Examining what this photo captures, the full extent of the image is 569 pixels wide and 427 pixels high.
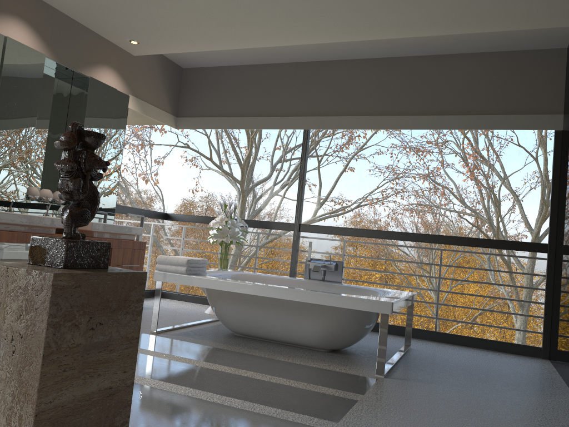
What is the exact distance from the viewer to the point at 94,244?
129cm

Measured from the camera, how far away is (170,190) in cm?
909

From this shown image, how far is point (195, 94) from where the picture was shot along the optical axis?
20.9 feet

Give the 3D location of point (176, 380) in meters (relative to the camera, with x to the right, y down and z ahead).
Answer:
(-0.61, 0.96, 2.77)

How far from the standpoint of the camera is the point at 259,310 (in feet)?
12.9

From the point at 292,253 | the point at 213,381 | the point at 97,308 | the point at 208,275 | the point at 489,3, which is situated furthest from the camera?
the point at 292,253

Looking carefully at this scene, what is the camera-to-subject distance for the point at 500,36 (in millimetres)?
4716

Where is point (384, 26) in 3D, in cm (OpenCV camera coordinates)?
(87, -158, 428)

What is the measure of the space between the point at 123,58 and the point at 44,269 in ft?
15.8

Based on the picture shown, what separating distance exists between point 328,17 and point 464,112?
184 cm

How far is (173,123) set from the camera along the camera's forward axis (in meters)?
6.35

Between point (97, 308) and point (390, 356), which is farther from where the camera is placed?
point (390, 356)

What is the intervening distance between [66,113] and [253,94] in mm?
2151

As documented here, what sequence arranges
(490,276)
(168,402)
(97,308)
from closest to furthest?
(97,308)
(168,402)
(490,276)

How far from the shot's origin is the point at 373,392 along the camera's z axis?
9.59ft

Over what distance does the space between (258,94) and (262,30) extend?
4.74 ft

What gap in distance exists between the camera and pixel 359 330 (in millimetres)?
3826

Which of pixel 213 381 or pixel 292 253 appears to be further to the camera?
pixel 292 253

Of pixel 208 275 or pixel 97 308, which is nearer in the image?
pixel 97 308

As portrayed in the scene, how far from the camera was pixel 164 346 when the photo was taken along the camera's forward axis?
3.58 metres

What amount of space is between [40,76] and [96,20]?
795 millimetres

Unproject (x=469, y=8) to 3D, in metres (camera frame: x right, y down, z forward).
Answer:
(1.44, -1.56, 3.84)

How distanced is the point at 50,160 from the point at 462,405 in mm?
4225
